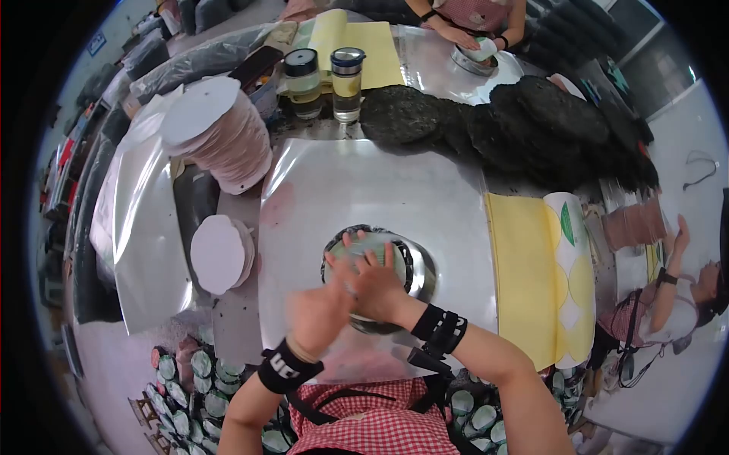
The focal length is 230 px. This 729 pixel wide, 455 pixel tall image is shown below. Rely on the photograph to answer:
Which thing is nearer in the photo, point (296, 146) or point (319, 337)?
point (319, 337)

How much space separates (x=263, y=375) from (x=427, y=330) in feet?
0.85

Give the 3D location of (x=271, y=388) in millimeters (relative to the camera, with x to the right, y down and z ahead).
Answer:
(-172, 223, 270)

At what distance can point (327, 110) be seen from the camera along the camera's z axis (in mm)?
525

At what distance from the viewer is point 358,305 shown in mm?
389

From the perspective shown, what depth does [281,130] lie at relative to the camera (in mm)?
503

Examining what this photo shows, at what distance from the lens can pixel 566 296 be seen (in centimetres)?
46.7

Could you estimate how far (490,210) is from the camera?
1.664 ft

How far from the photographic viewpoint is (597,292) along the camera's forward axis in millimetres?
539

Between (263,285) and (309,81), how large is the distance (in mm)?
439

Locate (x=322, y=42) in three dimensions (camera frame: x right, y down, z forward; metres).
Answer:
(-0.196, -0.617, 0.504)

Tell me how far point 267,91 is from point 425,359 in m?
0.64

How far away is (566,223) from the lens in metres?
0.49

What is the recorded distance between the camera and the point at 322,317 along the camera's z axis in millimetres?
278

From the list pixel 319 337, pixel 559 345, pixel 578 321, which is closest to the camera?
pixel 319 337

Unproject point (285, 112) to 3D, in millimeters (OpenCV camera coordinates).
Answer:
(-267, -346, 513)

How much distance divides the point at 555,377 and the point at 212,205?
183.1 centimetres

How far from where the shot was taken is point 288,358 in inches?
11.00

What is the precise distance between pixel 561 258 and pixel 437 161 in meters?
0.42

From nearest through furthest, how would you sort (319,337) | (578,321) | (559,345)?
1. (319,337)
2. (578,321)
3. (559,345)

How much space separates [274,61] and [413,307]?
0.62 metres

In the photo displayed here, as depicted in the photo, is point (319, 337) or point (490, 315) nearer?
point (319, 337)
